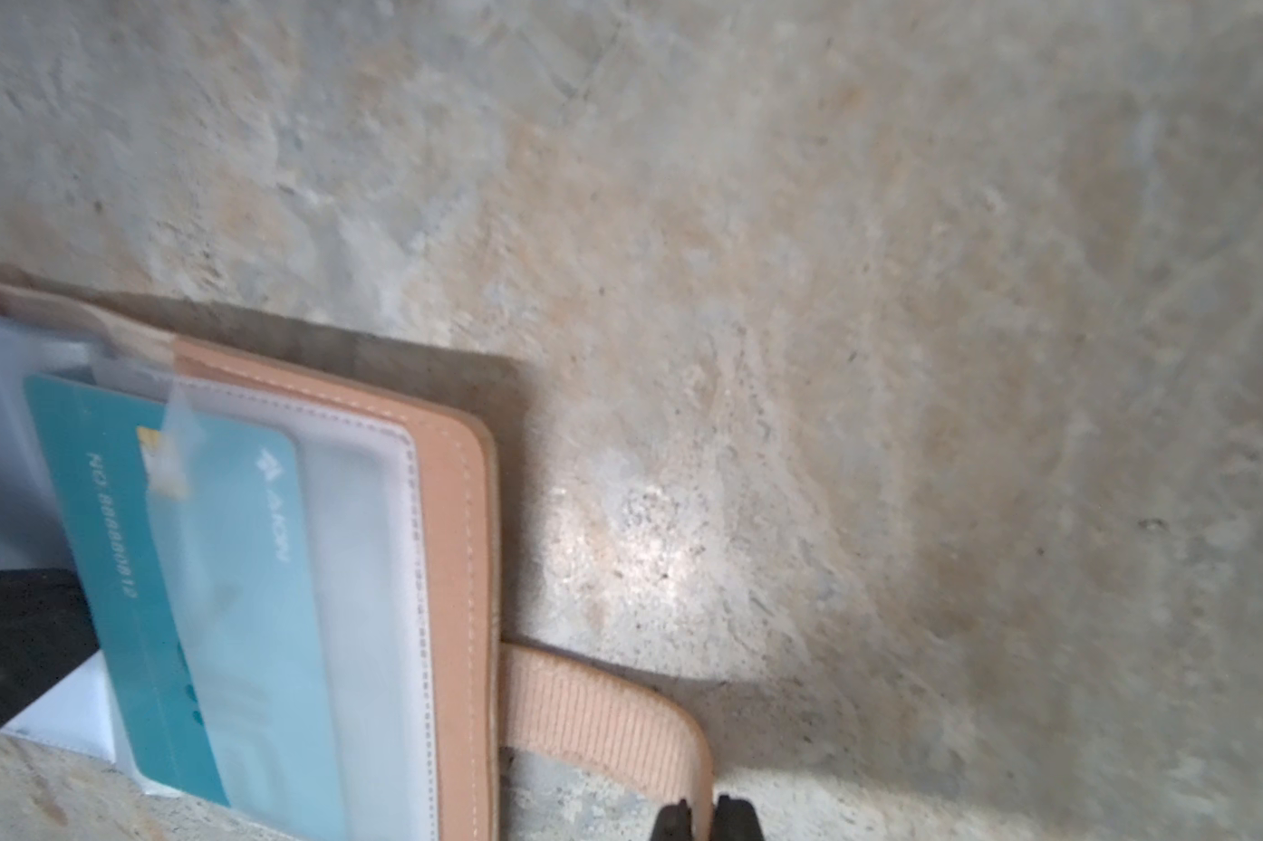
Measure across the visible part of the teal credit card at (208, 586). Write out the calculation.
Real size ≈ 9.2 cm
Edges: (153, 401), (281, 828)
Size in pixels = √((281 − 153)² + (828 − 401)²) = 446 px
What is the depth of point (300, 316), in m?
0.098
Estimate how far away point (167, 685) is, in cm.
12.9
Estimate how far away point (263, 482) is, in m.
0.105
